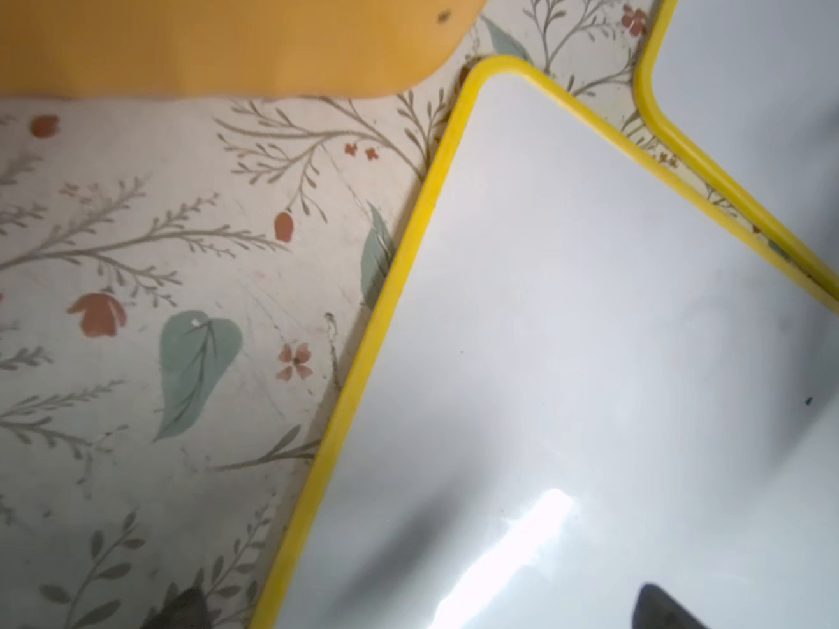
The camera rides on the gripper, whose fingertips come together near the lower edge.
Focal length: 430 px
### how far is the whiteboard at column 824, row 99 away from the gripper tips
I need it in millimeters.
About 306 millimeters.

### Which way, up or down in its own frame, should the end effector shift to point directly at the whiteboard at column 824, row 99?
Up.

